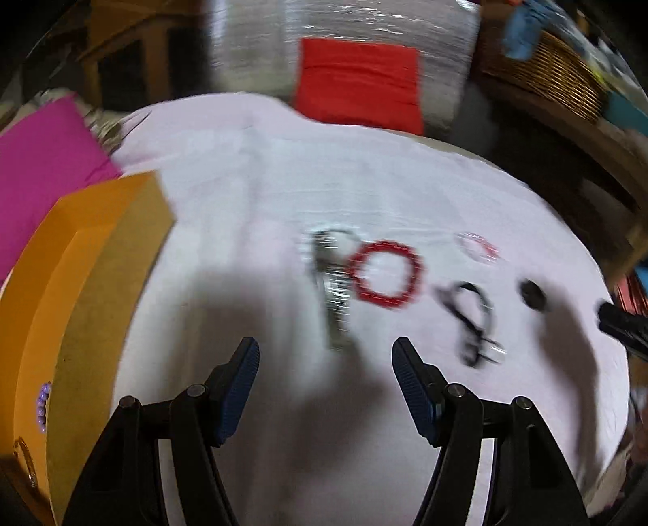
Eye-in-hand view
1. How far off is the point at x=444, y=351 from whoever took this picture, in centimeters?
16 cm.
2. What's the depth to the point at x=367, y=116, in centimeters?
59 cm.
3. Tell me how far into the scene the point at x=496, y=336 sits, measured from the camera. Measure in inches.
7 in.
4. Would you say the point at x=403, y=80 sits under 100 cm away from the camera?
Yes.
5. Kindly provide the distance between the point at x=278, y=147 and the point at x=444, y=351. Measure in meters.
0.38 m.
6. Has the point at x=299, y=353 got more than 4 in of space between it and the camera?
Yes.
